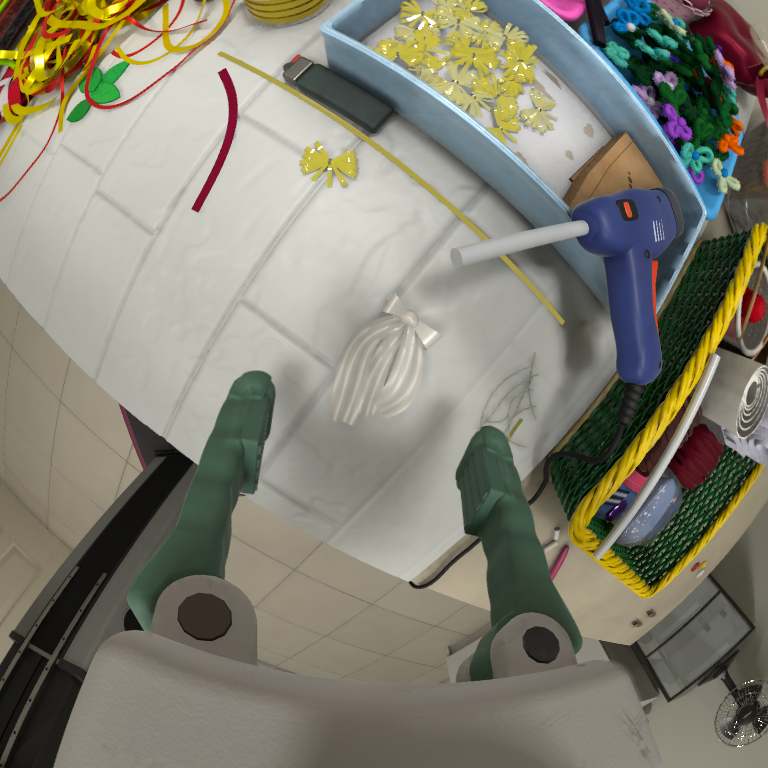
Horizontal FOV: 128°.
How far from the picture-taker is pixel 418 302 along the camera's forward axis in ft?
0.673

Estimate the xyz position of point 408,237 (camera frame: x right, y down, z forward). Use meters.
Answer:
(0.015, -0.087, 0.192)

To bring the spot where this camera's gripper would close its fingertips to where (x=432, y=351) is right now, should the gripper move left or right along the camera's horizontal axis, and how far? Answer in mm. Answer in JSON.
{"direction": "right", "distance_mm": 35}

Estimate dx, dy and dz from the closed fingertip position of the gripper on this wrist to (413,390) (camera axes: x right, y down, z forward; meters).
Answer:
(0.023, -0.015, 0.079)

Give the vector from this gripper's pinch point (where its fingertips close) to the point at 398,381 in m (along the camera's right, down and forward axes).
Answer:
(0.014, -0.021, 0.076)

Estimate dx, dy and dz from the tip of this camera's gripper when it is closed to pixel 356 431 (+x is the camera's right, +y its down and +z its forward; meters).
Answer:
(-0.014, 0.012, 0.095)

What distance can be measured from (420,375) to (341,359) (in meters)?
0.049

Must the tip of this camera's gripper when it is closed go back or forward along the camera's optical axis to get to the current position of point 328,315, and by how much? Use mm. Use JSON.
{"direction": "forward", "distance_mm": 70}

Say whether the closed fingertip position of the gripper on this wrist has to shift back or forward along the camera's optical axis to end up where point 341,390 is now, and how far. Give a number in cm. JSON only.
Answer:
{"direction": "forward", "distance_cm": 7.8}

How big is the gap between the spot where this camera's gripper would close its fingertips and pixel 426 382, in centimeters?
9.5

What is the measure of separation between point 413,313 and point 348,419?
0.260ft

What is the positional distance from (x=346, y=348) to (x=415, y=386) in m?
0.048

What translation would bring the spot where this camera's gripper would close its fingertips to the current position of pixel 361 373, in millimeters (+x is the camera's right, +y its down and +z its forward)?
(-9, -26, 77)

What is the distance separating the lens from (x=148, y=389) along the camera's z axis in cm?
21.1

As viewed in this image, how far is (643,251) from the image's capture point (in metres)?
0.131

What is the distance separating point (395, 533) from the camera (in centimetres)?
26.1

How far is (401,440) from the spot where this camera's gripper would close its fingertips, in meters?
0.103

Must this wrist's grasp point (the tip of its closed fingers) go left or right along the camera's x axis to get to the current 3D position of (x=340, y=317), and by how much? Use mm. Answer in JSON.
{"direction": "left", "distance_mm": 22}

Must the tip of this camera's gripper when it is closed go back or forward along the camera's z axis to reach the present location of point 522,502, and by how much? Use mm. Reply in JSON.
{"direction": "back", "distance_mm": 33}

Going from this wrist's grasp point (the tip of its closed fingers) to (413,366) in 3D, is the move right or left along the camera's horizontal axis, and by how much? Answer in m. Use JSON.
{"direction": "right", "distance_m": 0.023}
